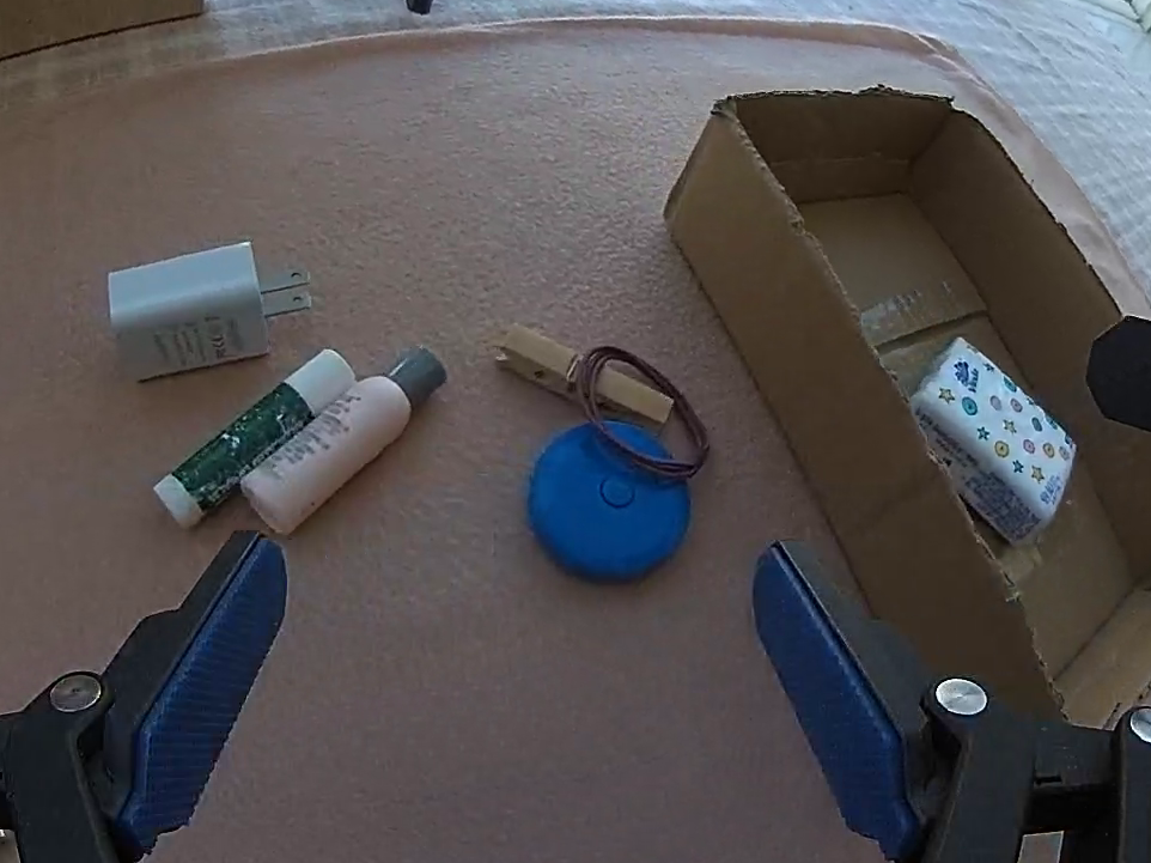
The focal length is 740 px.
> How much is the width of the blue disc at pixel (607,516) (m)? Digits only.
0.049
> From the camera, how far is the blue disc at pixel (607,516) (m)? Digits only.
0.211
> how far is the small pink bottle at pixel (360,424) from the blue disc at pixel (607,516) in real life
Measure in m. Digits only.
0.076
